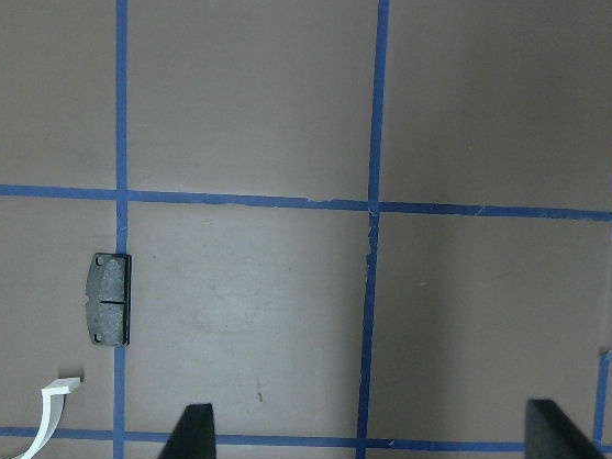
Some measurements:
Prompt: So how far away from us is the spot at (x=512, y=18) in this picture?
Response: About 46.1 cm.

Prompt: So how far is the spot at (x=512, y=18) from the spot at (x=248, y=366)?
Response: Around 41.8 cm, point to point.

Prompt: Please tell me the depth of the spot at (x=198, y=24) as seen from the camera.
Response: It's about 46.9 cm away.

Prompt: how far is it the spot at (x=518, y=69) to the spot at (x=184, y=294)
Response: About 38.4 cm.

